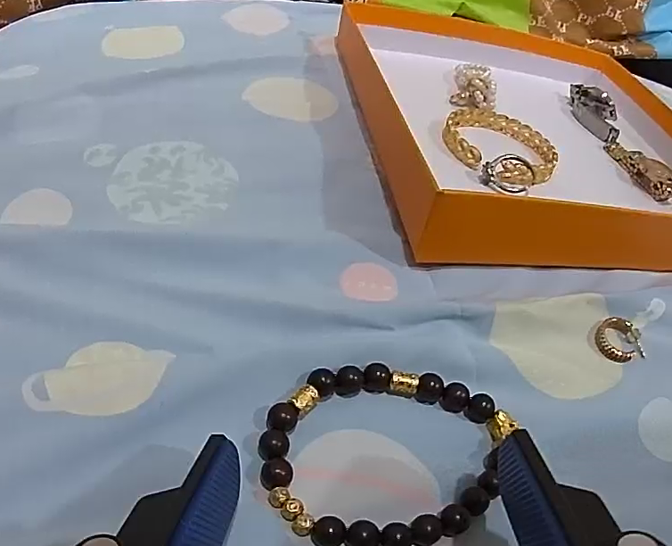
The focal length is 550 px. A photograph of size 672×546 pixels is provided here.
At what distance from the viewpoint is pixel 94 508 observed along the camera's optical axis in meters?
0.114

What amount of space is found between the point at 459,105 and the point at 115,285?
0.213 metres

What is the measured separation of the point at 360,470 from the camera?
5.34 inches

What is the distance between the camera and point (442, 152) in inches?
9.91

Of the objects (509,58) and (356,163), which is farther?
(509,58)

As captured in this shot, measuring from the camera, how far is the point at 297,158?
9.01 inches

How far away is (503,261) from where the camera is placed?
0.647 feet

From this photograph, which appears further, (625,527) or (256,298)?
(256,298)

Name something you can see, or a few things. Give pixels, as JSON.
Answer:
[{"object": "black-and-gold beaded bracelet", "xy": [380, 459]}]

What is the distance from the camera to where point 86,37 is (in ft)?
0.987

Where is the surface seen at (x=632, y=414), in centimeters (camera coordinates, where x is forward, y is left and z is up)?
(15.8, -9.8, -4.6)

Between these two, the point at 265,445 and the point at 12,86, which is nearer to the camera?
the point at 265,445

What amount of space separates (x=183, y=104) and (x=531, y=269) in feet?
0.572

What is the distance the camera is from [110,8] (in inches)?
13.43

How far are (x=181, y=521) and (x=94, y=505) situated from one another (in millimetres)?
47

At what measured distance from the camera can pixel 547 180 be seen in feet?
0.825

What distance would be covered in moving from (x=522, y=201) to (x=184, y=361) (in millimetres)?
120

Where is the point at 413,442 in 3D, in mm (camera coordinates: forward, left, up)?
(144, -21, -46)
